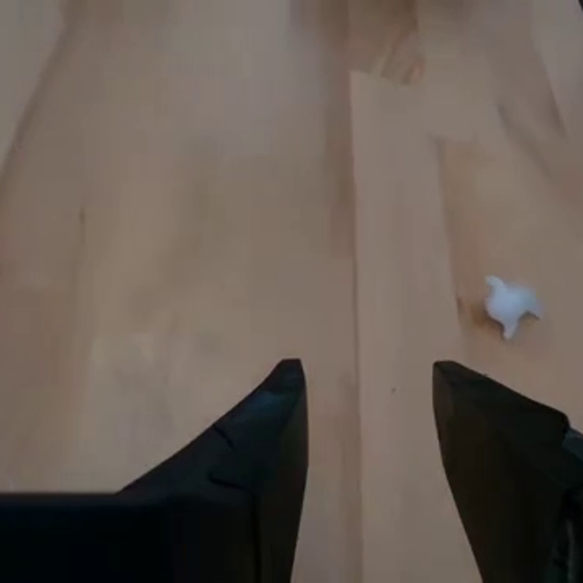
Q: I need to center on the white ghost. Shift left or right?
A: Right
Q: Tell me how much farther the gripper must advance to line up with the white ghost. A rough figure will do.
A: About 120mm
